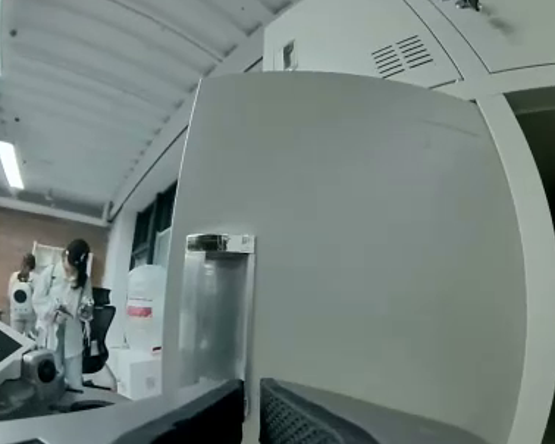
estimated 3D distance, point <153, 183> to point <147, 162> (meters): 0.3
point <131, 153> to point <176, 158> straight line (meters): 0.9
point <131, 153> z-depth (meters): 2.6
camera-nearest of point <147, 162> and point <122, 185>: point <147, 162>
range to point <153, 183> (meters): 2.8
camera-to-point <113, 215> distance (meters): 3.8
point <176, 158> distance from lens (meters): 2.3
distance between point <122, 185> and point <113, 215> (meters): 0.9
